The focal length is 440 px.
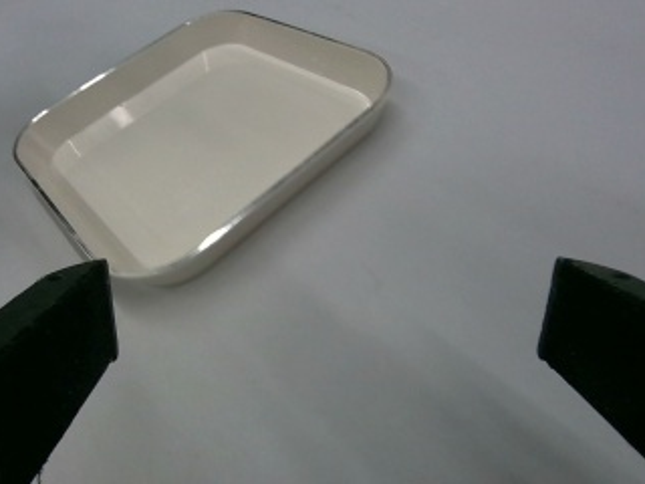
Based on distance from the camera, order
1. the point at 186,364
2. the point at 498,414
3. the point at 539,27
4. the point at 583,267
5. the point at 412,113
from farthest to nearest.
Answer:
the point at 539,27 → the point at 412,113 → the point at 186,364 → the point at 498,414 → the point at 583,267

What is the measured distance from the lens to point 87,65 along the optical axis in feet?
0.935

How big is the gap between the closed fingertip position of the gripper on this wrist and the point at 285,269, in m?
0.049

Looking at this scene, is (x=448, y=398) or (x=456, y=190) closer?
(x=448, y=398)

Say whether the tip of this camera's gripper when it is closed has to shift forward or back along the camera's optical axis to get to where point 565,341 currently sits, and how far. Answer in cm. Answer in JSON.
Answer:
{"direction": "back", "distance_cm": 2.7}

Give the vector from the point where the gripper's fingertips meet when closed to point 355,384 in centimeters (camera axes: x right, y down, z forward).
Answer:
(1.0, 3.5, 1.8)

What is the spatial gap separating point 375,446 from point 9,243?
0.599ft

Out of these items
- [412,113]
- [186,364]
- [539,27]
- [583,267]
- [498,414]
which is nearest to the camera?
[583,267]

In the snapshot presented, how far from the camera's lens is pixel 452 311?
0.461 ft

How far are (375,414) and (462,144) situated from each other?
11.5 cm

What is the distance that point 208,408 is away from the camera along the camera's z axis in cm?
13.1

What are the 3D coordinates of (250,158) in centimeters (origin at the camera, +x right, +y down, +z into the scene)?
(-3.3, -3.8, 19.5)

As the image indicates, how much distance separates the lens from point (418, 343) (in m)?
0.136

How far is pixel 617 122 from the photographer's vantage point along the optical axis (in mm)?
180

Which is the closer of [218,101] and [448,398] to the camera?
[448,398]

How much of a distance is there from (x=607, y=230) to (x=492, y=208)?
3.5 cm

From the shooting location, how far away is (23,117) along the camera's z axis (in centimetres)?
25.8

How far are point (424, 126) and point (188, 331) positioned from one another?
13.1 cm

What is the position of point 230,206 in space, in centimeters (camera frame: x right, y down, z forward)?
(-3.8, -1.5, 17.8)

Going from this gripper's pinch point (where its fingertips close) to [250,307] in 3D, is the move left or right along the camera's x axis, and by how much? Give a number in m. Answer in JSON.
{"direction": "left", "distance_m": 0.024}

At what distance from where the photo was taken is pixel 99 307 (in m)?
0.081

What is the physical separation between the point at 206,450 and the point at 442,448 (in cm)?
6.5

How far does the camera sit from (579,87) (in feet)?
0.639

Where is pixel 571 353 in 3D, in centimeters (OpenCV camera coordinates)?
(4.6, 2.1, 8.5)

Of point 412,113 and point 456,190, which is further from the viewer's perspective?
point 412,113

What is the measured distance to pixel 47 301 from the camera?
6.7cm

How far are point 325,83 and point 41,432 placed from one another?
0.647 feet
